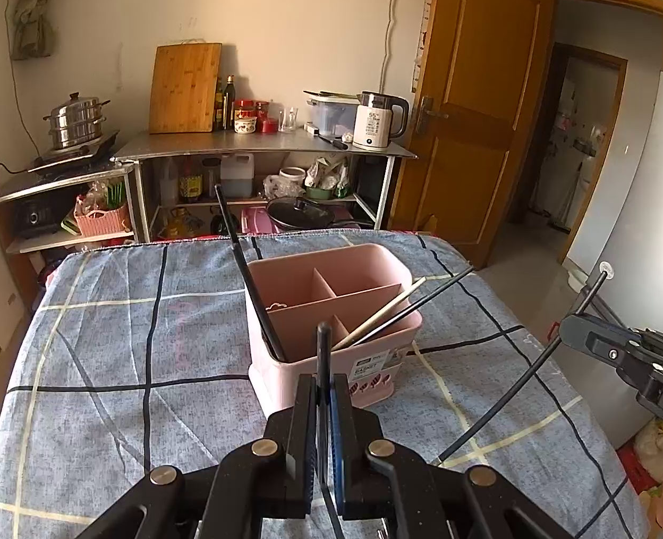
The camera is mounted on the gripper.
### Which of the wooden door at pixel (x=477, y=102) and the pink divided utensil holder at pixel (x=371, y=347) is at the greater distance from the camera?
The wooden door

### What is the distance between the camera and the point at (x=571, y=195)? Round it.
Around 3.1m

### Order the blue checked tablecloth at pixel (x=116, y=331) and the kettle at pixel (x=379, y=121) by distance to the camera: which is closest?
The blue checked tablecloth

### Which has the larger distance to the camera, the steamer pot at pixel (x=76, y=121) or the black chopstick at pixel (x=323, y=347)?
The steamer pot

